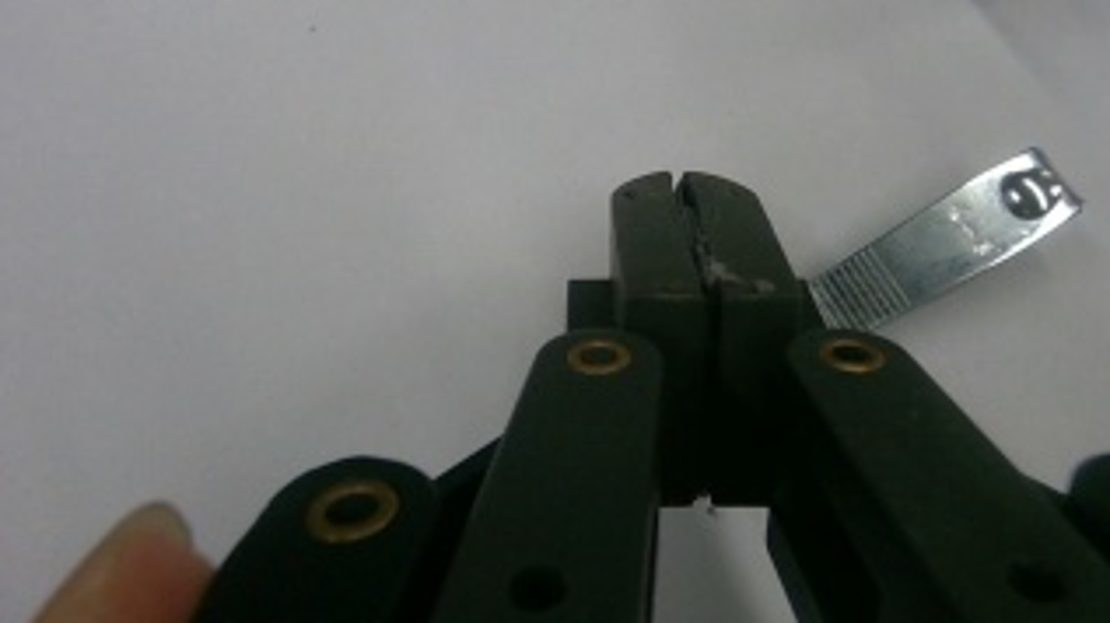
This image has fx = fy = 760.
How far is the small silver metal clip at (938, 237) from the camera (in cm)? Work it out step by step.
Actual size: about 1.2 cm
Endpoints: (921, 210), (963, 279)
Size in the image = sqrt((963 - 921)^2 + (279 - 210)^2) = 81 px
Distance = focal length * actual size / size in the image = 760 * 1.2 / 81 = 11.3 cm
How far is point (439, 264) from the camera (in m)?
0.12
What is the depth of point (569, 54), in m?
0.13
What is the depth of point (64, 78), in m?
0.13
